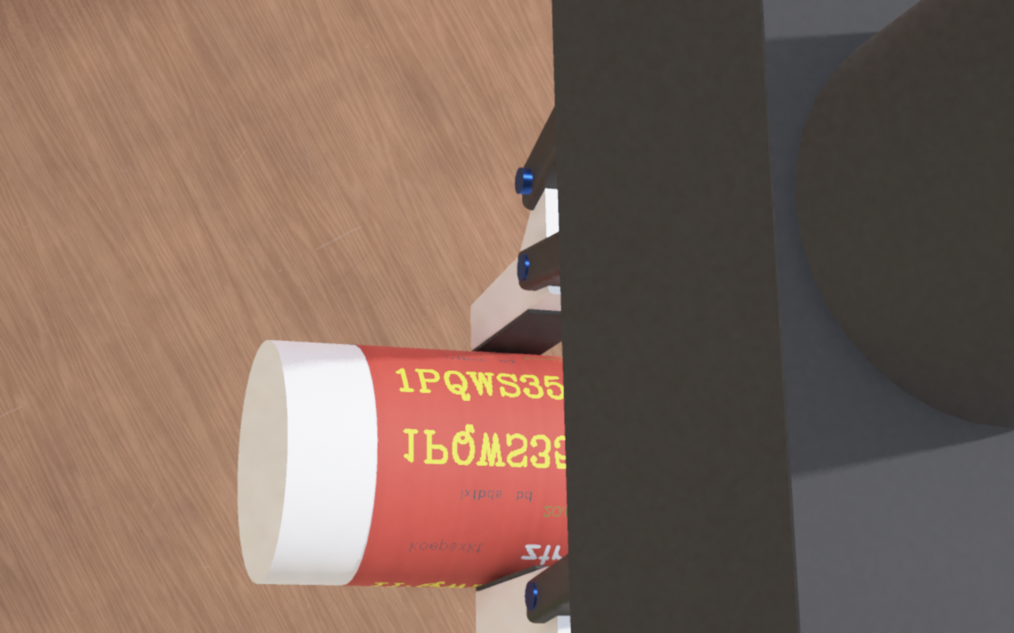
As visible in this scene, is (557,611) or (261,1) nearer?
(557,611)

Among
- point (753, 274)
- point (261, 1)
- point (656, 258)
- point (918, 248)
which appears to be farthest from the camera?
point (261, 1)

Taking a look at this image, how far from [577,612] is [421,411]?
85 millimetres

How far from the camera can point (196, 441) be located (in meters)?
1.32

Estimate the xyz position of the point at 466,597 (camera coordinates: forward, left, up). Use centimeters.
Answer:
(131.6, 2.7, -19.3)

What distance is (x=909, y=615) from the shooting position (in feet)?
0.63

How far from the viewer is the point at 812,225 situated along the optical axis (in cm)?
19.2

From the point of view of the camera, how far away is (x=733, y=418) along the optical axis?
0.20m

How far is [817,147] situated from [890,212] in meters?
0.02

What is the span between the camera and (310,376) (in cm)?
31.9

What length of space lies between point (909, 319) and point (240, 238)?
115.6cm

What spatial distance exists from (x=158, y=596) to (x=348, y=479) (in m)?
1.04

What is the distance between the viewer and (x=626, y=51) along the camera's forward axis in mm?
239

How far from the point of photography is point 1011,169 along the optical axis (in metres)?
0.16

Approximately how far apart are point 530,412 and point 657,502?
0.11 m

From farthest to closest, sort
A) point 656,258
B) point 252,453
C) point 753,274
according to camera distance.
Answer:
point 252,453, point 656,258, point 753,274

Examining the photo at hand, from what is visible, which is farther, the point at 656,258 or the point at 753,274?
the point at 656,258

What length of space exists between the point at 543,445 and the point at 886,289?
0.485ft

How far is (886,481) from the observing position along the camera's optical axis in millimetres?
194

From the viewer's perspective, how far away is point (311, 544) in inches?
12.46

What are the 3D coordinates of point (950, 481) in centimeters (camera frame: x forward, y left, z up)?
(19.6, -4.5, -1.7)

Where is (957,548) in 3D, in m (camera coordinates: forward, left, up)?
(0.195, -0.046, -0.024)

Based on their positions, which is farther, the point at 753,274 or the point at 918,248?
the point at 753,274
